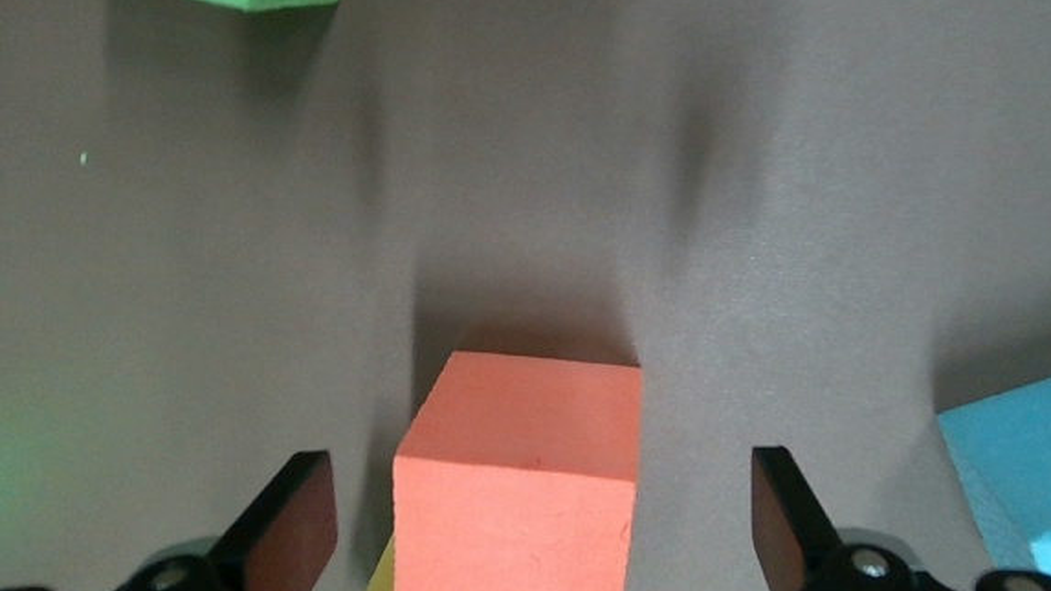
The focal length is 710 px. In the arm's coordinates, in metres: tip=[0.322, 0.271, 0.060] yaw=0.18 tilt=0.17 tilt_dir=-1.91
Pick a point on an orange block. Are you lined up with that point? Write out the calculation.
Orange block: at (519, 454)
Spot straight below the gripper: (572, 336)
Offset right in the image: about -0.008 m
Offset up in the image: about -0.009 m
Image right, in the arm's axes = (cos(yaw), sin(yaw)) = (cos(0.18), sin(0.18)) = (0.984, 0.179)
Image up, in the arm's axes = (-sin(yaw), cos(yaw)) = (-0.179, 0.984)
Move = offset right * image right + offset up * image up = -0.008 * (0.984, 0.179) + (-0.009) * (-0.179, 0.984) = (-0.006, -0.010) m
Target = tip + move = (0.322, 0.271) + (-0.006, -0.010) = (0.316, 0.261) m
Distance to move = sqrt((-0.006)^2 + (-0.010)^2) = 0.012 m
Lined up (within 0.02 m)? 0.012 < 0.02, so yes
